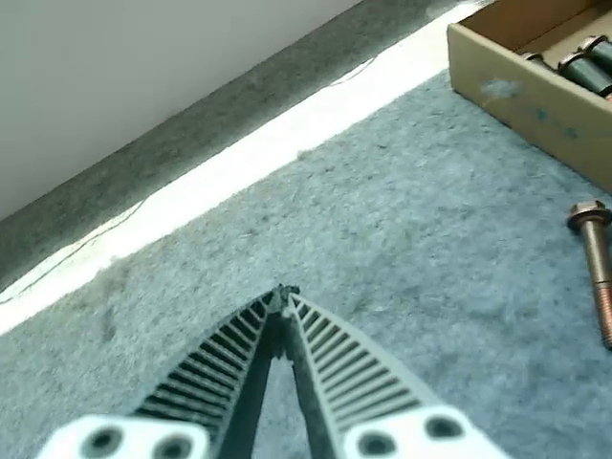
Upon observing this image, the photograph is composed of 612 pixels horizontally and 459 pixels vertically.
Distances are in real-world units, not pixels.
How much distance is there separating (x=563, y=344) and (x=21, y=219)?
0.481m

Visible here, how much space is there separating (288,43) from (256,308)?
0.416 metres

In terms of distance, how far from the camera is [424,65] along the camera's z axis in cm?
36.6

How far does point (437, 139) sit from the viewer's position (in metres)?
0.308

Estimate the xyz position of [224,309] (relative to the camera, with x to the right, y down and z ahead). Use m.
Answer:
(-0.053, 0.053, 0.281)

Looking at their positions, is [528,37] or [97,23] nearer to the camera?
[528,37]

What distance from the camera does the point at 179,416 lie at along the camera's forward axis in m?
0.083

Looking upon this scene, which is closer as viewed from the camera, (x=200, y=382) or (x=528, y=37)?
(x=200, y=382)

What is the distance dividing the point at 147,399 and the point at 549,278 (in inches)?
8.14

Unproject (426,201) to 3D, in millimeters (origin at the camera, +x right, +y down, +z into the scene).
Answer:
(77, -18, 278)

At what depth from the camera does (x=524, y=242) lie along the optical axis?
238mm

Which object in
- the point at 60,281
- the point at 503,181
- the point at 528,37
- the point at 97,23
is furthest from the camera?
the point at 97,23

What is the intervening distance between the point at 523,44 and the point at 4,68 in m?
0.437

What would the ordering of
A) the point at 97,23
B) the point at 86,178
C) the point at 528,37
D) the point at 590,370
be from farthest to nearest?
the point at 86,178 > the point at 97,23 > the point at 528,37 > the point at 590,370

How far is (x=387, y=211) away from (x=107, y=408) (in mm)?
215

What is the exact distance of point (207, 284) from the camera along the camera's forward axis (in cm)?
29.9

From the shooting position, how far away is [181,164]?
0.403 meters

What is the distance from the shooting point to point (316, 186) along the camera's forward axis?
322 millimetres

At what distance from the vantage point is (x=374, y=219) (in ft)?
0.931

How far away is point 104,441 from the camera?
0.072 meters

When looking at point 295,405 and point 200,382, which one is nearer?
point 200,382

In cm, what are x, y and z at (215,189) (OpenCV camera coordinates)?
(-7.6, -3.3, 36.2)

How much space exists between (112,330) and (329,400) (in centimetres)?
26.1
